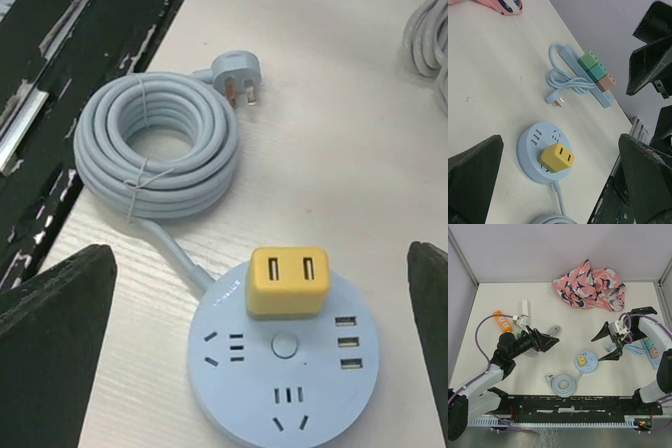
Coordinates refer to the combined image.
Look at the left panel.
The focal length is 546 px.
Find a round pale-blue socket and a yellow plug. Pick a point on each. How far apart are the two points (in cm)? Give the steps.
Round pale-blue socket: pixel (285, 397), depth: about 29.0 cm
Yellow plug: pixel (288, 281), depth: about 27.3 cm
Difference in the image plane: about 6.6 cm
Depth difference = 29.0 - 27.3 = 1.7 cm
Straight-line distance = sqrt(difference in the image plane^2 + depth difference^2) = sqrt(6.6^2 + 1.7^2) = 6.8 cm
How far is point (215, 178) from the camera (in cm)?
35.1
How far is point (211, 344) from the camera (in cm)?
30.0
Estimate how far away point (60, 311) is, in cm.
11.0
